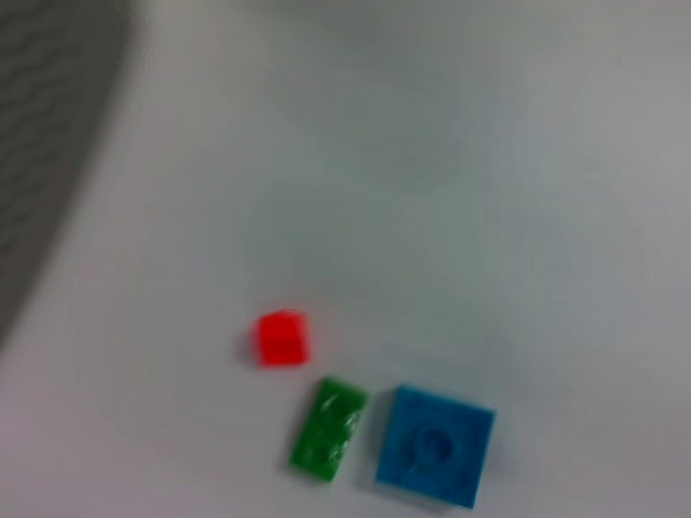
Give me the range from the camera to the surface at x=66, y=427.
Approx. 22.8 cm.

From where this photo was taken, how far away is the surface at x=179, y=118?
Approx. 23.6 cm.

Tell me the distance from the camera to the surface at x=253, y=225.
Approx. 23.3 cm.

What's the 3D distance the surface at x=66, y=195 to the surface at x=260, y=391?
Approx. 9.0 cm.

